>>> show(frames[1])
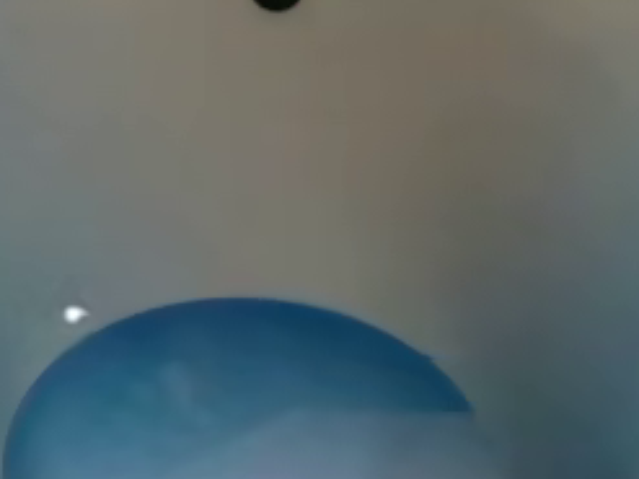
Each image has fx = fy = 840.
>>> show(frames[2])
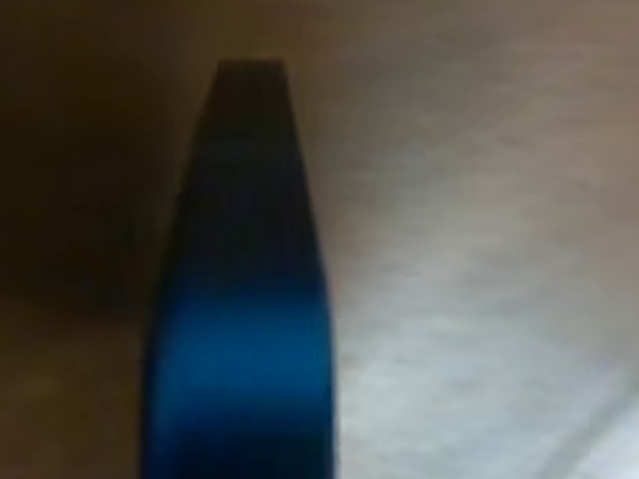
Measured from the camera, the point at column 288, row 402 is 5.6cm away.
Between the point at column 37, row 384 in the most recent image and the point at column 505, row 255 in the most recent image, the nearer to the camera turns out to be the point at column 37, row 384 in the most recent image.
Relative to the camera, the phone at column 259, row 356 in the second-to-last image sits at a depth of 7.2cm.
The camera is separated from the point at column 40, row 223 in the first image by 6.6cm.
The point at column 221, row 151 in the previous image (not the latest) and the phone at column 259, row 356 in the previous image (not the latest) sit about 1.9cm from each other.
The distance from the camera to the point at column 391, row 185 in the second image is 14.0cm.
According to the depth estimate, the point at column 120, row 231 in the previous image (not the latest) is 6.7cm from the camera.
